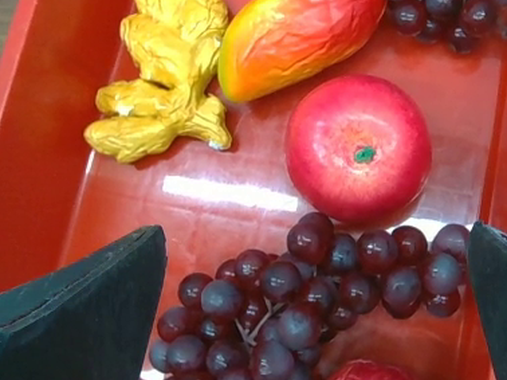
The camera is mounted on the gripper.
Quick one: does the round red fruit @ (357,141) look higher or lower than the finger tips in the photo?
In the photo, the round red fruit @ (357,141) appears higher than the finger tips.
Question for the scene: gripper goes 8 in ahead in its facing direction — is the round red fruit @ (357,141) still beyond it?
no
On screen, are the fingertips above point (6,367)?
Yes.
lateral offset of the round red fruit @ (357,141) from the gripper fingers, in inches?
Just about 0.8 in to the right.
